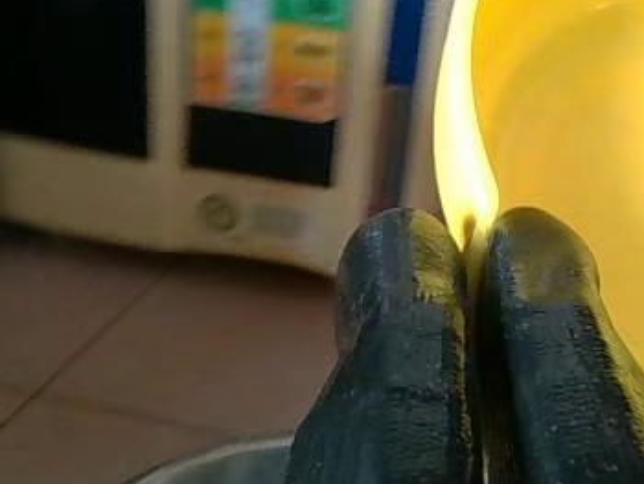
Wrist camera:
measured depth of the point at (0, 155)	372 mm
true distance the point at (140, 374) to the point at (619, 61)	234 mm
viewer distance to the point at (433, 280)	77 mm
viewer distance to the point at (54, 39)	343 mm
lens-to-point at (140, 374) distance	318 mm
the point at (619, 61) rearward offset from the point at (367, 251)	70 mm
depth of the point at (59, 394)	304 mm
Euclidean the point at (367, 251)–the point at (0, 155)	328 mm
